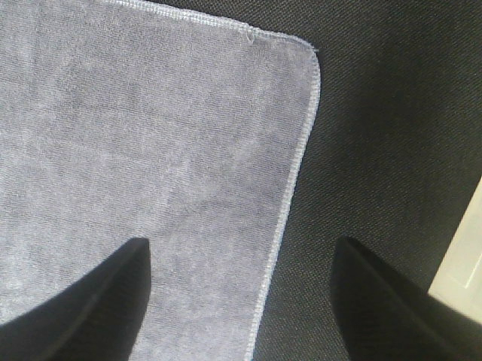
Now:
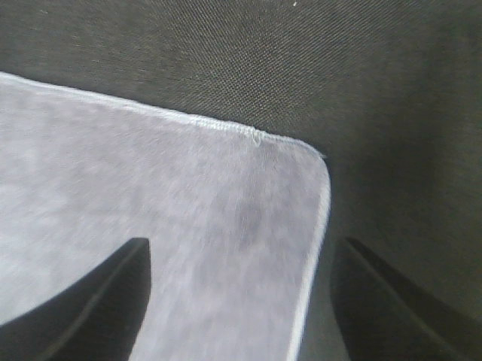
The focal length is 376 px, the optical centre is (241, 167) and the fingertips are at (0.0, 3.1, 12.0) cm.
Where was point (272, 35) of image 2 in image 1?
out of view
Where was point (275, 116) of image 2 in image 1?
[268, 12]
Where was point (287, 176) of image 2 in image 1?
[279, 74]
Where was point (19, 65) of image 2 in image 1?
out of view
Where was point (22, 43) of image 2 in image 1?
out of view
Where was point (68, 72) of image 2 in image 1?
out of view
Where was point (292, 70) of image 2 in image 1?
out of view
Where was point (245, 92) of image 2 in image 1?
out of view
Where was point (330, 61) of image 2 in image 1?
out of view
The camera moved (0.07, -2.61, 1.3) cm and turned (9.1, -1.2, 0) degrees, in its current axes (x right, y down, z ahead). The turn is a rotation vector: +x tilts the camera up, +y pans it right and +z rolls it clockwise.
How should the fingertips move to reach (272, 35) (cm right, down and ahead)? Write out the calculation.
Match in image 1: out of view, so can't triangulate
Estimated depth ≈ 23.8 cm
Right of the camera = (x - centre x) × depth / focal length = (272 - 241) × 23.8 / 376 = 2.0 cm
Down from the camera = (y - centre y) × depth / focal length = (35 - 167) × 23.8 / 376 = -8.4 cm
From the fingertips = (right, down, depth) - fingertips = (2.0, -8.4, 23.8) - (0.0, 3.1, 12.0) = (2.0, -11.5, 11.8) cm
Between the fingers? no
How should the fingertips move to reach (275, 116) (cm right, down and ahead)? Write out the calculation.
Match in image 1: (268, 12)
Lens distortion: small
Without the rotation = (268, 12) rotated by (-9.1, 1.2, 0) degrees = (274, 78)
Shift in y = 78 - 116 = -38 px
Pixels from centre = 78 - 167 = -89 px
Depth = (focal length × move down - pixels from centre × move ahead) / shift = (376 × (-2.61) - (-89) × 1.3) / (-38) = (-981.36 - (-115.7)) / (-38) = -865.66 / (-38) = 22.8 cm
Right of the camera = (x - centre x) × depth / focal length = (275 - 241) × 22.8 / 376 = 2.1 cm
Down from the camera = (y - centre y) × depth / focal length = (116 - 167) × 22.8 / 376 = -3.1 cm
From the fingertips = (right, down, depth) - fingertips = (2.1, -3.1, 22.8) - (0.0, 3.1, 12.0) = (2.1, -6.2, 10.8) cm
Between the fingers? no
